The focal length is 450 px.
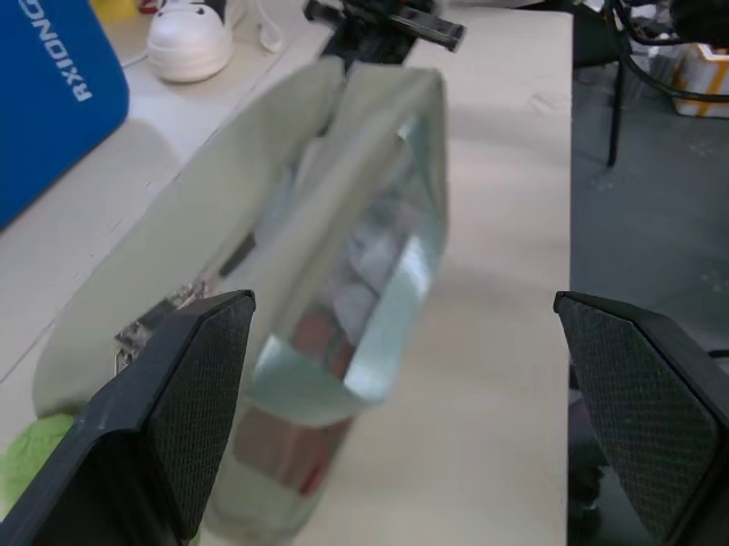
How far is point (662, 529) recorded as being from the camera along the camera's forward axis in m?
0.065

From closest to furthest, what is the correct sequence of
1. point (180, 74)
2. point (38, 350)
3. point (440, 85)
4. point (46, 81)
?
point (440, 85)
point (38, 350)
point (46, 81)
point (180, 74)

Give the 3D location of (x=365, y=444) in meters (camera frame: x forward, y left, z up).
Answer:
(0.260, 0.000, -0.098)

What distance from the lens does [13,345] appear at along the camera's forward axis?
1.084ft

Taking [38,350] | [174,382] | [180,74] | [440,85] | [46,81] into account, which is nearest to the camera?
[174,382]

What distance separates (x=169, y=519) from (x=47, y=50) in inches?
19.46

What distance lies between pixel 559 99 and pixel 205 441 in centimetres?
55.5

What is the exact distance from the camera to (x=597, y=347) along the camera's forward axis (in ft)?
0.275

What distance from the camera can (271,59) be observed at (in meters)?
0.592

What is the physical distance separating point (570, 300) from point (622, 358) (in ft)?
0.060

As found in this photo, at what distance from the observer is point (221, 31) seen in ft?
1.853

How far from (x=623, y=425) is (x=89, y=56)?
0.550 m

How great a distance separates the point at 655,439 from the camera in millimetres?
68

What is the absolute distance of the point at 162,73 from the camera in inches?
21.58

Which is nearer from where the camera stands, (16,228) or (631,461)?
(631,461)

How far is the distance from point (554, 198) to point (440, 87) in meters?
0.233

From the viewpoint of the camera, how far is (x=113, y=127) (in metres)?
0.493

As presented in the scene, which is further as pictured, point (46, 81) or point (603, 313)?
point (46, 81)

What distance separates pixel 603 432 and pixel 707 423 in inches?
1.01

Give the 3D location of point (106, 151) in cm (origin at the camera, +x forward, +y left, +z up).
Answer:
(47.9, 27.8, 13.3)

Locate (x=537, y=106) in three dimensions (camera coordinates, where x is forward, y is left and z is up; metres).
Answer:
(0.503, -0.194, 0.191)

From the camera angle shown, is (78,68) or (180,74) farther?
(180,74)

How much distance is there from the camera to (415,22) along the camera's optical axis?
24.3 centimetres
